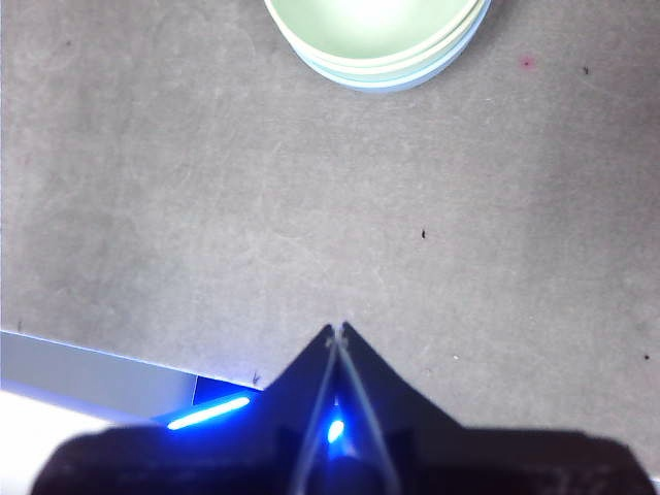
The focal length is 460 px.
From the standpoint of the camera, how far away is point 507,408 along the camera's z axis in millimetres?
309

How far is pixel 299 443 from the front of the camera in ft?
0.233

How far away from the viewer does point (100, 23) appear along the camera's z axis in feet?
1.302

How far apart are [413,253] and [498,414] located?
12.1cm

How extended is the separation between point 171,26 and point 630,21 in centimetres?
33.7

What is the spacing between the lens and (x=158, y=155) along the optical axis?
37.8 cm

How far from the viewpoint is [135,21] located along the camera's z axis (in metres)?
0.389

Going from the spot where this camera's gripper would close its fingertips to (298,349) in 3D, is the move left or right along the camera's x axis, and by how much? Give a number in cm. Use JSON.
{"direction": "left", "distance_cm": 3.0}

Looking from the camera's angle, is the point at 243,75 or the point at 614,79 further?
the point at 243,75

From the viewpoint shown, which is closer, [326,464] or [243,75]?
[326,464]

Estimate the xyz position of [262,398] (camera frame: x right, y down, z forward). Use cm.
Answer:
(-1.4, 2.9, 8.8)

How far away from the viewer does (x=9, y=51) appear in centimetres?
41.9

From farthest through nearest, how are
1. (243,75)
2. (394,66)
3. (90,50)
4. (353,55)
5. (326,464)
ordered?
(90,50)
(243,75)
(353,55)
(394,66)
(326,464)

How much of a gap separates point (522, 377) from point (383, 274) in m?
0.114

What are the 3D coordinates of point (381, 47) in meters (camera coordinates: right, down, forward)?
(0.031, -0.144, 0.338)

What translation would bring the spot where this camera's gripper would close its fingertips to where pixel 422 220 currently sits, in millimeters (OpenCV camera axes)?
(58, -48, 204)

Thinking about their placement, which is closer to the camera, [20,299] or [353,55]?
[353,55]

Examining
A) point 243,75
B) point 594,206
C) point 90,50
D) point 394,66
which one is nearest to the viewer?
point 394,66

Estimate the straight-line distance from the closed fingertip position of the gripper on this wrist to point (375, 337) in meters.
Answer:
0.213

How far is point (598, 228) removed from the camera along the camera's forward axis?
11.85 inches

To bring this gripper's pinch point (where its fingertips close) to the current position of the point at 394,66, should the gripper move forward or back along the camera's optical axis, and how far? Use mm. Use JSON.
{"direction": "forward", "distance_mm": 145}

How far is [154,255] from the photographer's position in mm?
375

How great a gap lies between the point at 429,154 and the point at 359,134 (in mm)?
53

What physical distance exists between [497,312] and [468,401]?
6.3cm

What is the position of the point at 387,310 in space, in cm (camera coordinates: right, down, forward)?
(3.5, 4.6, 33.0)

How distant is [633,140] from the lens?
0.980 ft

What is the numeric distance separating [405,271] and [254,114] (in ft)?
0.551
